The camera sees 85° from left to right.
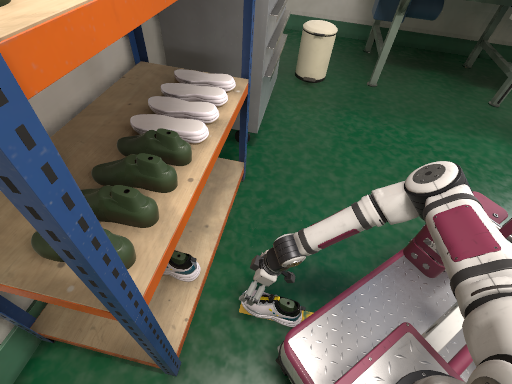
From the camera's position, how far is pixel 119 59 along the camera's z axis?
3.309 feet

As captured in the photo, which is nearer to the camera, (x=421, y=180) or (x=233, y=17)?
(x=421, y=180)

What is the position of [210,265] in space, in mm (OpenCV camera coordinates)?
(-168, 271, 1036)

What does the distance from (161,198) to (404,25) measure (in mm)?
3166

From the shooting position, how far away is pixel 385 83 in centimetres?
228.7

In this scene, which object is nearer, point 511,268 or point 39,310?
point 511,268

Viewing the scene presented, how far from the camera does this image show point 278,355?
846 millimetres

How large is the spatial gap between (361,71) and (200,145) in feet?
7.019

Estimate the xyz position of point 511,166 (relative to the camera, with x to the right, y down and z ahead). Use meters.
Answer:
(1.520, -0.152, 1.670)

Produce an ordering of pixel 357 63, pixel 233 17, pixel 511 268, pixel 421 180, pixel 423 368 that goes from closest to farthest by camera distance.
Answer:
pixel 511 268 → pixel 423 368 → pixel 421 180 → pixel 233 17 → pixel 357 63

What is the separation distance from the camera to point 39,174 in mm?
233

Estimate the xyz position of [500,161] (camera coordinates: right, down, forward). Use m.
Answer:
(1.476, -0.184, 1.695)

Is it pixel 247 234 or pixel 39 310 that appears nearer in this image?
pixel 39 310

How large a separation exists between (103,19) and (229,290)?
3.099 ft

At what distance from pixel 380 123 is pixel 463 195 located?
1.573 meters

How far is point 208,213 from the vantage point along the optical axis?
1.157m

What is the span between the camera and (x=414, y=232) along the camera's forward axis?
4.233ft

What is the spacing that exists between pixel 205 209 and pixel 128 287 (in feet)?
2.443

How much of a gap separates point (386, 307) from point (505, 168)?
4.802 ft

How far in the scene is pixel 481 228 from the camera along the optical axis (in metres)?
0.399

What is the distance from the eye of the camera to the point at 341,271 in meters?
1.133

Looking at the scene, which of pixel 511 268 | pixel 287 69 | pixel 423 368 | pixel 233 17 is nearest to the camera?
pixel 511 268

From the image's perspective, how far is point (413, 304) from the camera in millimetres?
815
